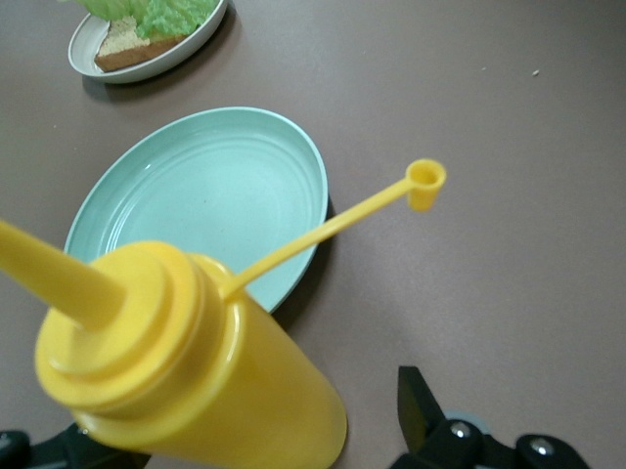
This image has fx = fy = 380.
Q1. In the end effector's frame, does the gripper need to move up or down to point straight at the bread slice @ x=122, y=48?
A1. up

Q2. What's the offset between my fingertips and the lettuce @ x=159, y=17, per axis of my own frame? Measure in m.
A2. left by 0.146 meters, up by 0.256 meters and forward by 0.252 meters

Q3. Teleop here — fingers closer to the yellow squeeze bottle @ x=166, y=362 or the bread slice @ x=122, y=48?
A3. the yellow squeeze bottle

